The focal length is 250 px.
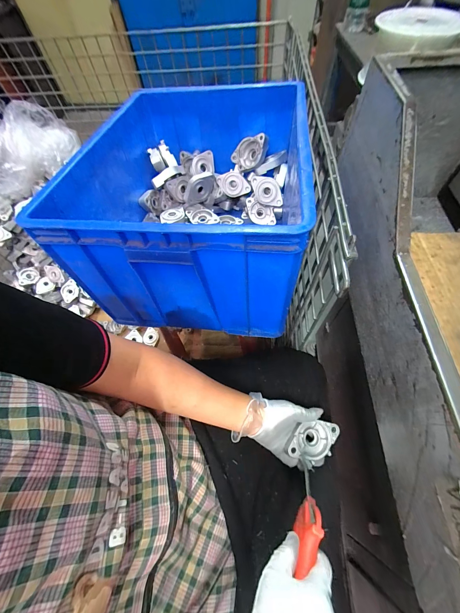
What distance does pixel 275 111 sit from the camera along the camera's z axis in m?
0.632

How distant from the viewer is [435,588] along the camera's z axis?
234 mm

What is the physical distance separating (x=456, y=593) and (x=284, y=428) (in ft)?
0.787

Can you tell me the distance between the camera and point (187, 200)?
2.276 feet

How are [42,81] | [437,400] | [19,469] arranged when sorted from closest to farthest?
[19,469]
[437,400]
[42,81]

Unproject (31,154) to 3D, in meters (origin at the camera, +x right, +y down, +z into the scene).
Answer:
(-0.744, -0.569, 0.925)

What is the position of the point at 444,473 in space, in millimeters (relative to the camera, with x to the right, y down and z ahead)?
(196, 152, 225)

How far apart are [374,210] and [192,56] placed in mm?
983

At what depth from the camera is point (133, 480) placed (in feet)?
1.023

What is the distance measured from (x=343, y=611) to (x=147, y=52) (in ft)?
5.317

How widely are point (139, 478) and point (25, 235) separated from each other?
112.2cm

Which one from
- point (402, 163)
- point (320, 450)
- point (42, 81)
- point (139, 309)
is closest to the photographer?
point (402, 163)

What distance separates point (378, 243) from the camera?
0.356m

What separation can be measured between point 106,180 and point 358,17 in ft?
6.273

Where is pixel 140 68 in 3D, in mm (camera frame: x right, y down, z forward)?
(-352, -937, 972)

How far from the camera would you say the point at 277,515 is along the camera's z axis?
41.9 centimetres

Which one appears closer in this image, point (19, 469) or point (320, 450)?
point (19, 469)

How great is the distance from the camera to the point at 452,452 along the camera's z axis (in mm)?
217

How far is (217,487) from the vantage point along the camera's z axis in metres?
0.380

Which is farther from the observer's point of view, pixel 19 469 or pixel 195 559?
pixel 195 559

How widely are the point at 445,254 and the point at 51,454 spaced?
0.486 m

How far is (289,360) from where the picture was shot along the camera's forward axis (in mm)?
508
